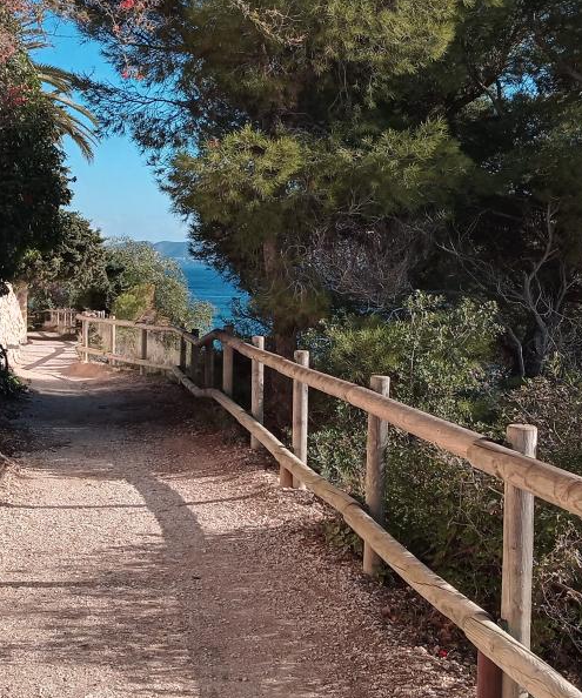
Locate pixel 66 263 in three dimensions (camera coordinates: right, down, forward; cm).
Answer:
(-728, -276, 2707)

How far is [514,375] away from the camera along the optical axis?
31.9ft

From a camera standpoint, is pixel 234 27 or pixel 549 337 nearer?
pixel 234 27

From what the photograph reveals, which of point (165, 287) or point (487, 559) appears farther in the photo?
point (165, 287)

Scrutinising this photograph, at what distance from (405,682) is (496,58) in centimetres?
849

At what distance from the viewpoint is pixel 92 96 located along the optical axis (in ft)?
32.3

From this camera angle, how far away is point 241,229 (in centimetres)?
871

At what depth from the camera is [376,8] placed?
7803 mm

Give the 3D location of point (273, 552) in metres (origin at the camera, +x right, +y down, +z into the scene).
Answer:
(-0.11, 1.29, 5.24)

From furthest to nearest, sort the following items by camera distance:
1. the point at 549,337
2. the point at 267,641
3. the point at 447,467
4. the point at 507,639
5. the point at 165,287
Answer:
1. the point at 165,287
2. the point at 549,337
3. the point at 447,467
4. the point at 267,641
5. the point at 507,639

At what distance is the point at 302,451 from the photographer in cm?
637

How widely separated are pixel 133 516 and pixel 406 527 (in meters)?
2.29

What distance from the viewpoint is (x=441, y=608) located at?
11.2ft

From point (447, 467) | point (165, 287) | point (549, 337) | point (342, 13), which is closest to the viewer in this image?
point (447, 467)

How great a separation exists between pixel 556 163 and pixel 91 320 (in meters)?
13.0

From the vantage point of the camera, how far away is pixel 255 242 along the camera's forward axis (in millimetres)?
8773

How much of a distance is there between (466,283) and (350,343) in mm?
2404

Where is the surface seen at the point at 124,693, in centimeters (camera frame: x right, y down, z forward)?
(-68, 140, 333)

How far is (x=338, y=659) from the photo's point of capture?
3725 mm

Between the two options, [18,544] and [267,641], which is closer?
[267,641]

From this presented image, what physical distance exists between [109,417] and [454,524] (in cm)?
854

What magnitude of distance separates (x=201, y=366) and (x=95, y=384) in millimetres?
5491

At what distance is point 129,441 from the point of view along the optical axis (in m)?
9.80
